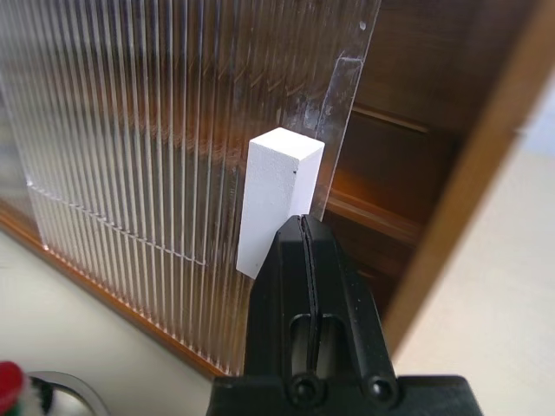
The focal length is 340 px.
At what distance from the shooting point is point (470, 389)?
61mm

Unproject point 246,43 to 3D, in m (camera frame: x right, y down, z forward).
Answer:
(-0.008, -0.055, 0.114)

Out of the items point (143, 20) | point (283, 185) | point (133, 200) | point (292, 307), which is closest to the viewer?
point (292, 307)

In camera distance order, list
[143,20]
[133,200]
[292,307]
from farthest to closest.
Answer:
[133,200] → [143,20] → [292,307]

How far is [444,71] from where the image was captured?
0.11 meters

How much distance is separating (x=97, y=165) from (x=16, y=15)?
0.08 m

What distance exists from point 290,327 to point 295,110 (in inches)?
2.96

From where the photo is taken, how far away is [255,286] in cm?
7.7

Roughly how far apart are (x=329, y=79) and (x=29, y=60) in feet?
0.53

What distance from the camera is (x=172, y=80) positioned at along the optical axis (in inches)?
5.48

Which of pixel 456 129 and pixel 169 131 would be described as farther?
pixel 169 131

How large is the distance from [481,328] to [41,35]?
0.31 meters

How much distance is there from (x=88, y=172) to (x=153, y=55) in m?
0.09

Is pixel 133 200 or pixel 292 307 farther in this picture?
pixel 133 200

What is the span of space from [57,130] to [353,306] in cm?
19.5

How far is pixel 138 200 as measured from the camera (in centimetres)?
18.2

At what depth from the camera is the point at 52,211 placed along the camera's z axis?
235mm

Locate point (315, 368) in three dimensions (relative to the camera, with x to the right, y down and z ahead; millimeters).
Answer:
(10, 36, 75)

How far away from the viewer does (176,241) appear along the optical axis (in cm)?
17.9

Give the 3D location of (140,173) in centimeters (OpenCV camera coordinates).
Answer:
(-6.5, -1.6, 17.2)

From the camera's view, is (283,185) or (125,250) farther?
(125,250)

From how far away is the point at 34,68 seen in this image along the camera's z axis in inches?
7.00

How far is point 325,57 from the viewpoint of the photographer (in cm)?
11.0
